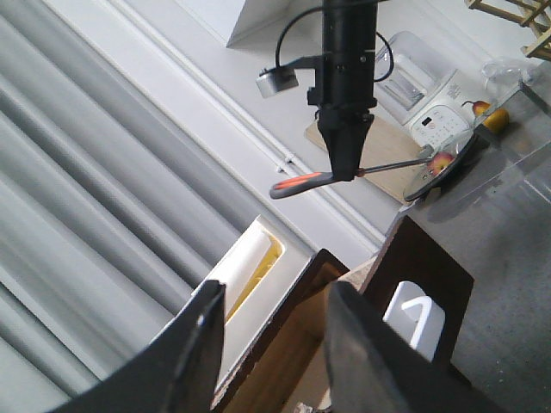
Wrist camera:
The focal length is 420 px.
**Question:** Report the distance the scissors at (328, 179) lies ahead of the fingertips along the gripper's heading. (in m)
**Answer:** 0.355 m

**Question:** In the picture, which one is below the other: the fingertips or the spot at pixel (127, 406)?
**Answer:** the spot at pixel (127, 406)

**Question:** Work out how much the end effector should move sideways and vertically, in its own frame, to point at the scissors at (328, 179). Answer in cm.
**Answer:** 6.5 cm to the right; 8.5 cm down

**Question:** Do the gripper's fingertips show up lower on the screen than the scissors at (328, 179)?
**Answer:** yes

